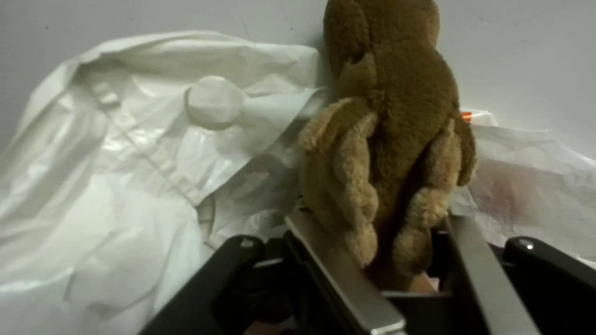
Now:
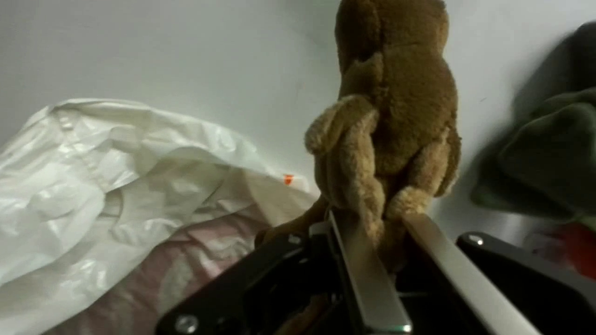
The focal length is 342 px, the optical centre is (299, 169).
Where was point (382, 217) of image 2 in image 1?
on the gripper
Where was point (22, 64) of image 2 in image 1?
[28, 23]
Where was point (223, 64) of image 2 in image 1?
out of view
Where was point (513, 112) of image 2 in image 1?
out of view
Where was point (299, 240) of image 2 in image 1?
on the gripper
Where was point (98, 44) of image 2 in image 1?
out of view
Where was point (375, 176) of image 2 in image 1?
moved
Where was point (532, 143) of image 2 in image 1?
out of view
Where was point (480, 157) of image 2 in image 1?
out of view
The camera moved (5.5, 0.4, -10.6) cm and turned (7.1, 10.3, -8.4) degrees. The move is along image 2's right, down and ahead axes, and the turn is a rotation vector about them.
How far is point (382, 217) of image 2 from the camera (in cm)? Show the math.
In image 1: it moves with the camera, so can't triangulate
Depth by eye ≈ 12.4 cm
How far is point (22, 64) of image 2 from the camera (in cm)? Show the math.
In image 1: (28, 23)
Lens distortion: small
Without the rotation = (28, 23) rotated by (-7.1, -10.3, 8.4) degrees = (-43, 4)
Disparity in x = -43 - 22 = -65 px
Pixels from centre = -43 - 299 = -342 px
Depth = (focal length · move right - pixels from centre · move ahead) / disparity = (342 · 5.5 - (-342) · (-10.6)) / (-65) = (1881 - 3625.2) / (-65) = -1744.2 / (-65) = 26.8 cm
